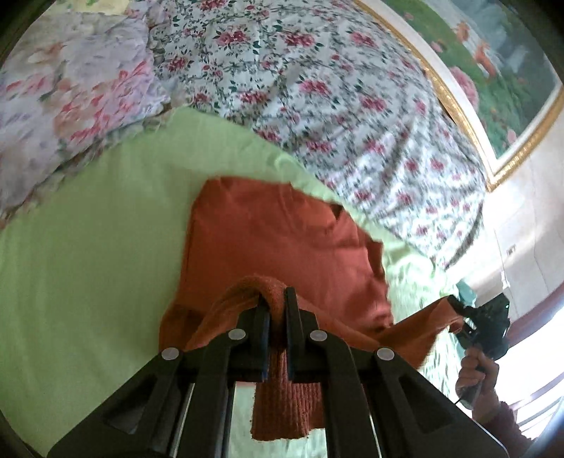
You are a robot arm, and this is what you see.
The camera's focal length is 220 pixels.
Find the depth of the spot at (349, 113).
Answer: Around 14.0 inches.
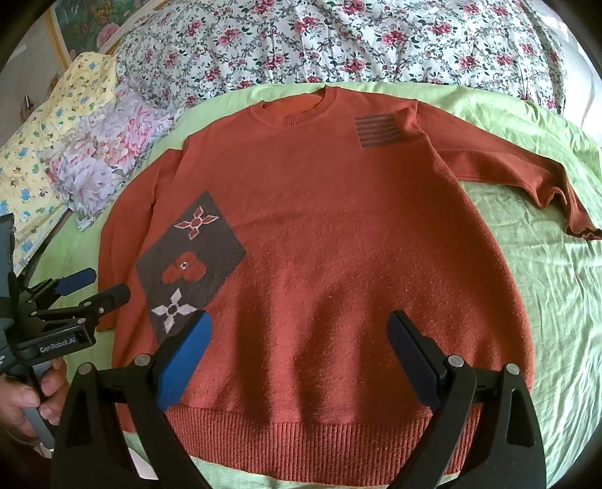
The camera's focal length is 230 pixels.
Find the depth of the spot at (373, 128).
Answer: Around 12.2 inches.
